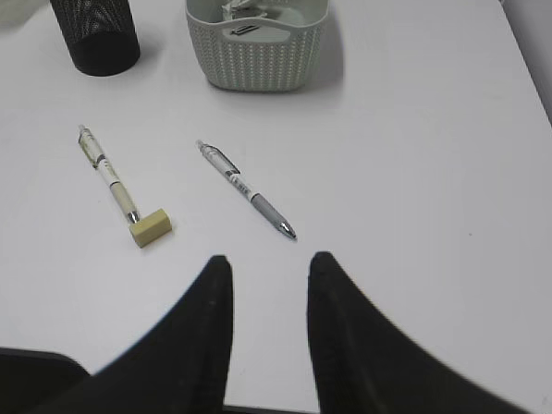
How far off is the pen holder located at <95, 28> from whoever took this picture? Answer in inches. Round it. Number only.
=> 19
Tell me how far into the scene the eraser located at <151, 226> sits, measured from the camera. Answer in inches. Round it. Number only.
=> 15
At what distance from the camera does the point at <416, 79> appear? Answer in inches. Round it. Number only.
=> 21
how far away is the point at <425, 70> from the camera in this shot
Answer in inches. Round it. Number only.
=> 21
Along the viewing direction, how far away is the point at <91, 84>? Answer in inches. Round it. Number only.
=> 20
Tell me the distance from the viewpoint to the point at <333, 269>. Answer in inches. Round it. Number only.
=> 4
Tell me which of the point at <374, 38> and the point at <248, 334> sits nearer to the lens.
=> point at <248, 334>
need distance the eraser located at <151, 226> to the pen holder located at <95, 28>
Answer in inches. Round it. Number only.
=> 9
